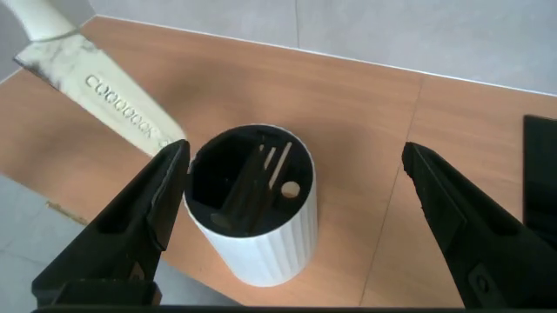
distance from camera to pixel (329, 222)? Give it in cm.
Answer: About 48.6 centimetres from the camera.
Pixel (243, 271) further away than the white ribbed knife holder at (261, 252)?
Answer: yes
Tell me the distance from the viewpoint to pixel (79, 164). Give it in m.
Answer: Estimated at 0.638 metres.
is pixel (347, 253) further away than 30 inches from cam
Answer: no
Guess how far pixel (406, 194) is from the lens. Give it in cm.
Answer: 50.0 centimetres or so.
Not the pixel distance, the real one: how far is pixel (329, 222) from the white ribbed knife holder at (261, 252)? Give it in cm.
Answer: About 20.1 centimetres apart.
